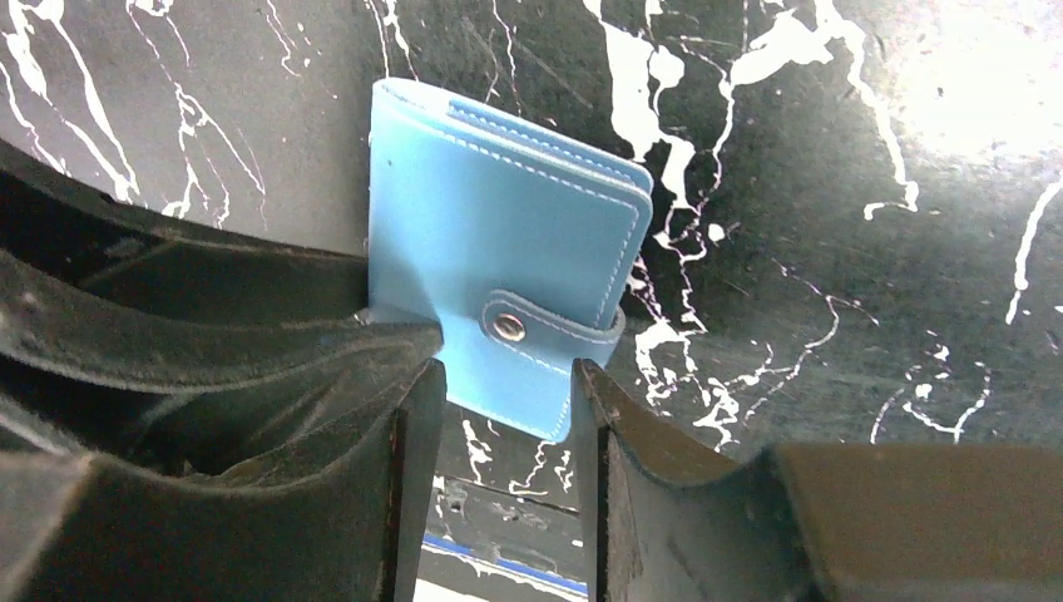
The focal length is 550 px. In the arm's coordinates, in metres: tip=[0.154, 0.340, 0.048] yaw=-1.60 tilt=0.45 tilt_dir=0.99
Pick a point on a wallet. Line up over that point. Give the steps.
Wallet: pixel (510, 212)
Where the gripper would land: (523, 338)
Error right in the image ≈ -0.004 m
Error up in the image ≈ 0.040 m
Image right, in the arm's axes = (cos(yaw), sin(yaw)) = (cos(-1.60), sin(-1.60)) = (-0.029, -1.000)
Image up, in the arm's axes = (-sin(yaw), cos(yaw)) = (1.000, -0.029)
Move = error right · image right + error up · image up = -0.004 · (-0.029, -1.000) + 0.040 · (1.000, -0.029) = (0.040, 0.003) m
Target = tip + move = (0.154, 0.340) + (0.040, 0.003) = (0.194, 0.343) m
Distance to move = √(0.040² + 0.003²) = 0.040 m
Lined up already (within 0.02 m)? 0.040 ≥ 0.02, so no
